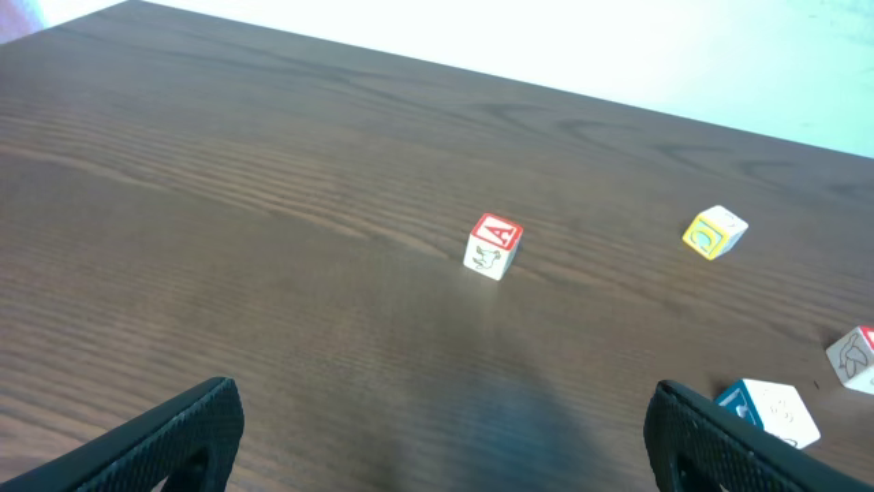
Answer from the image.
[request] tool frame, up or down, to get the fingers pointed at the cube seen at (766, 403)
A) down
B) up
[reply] A)
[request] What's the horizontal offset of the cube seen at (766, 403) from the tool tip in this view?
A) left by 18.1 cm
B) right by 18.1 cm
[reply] B)
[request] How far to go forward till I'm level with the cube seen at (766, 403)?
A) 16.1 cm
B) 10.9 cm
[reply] B)
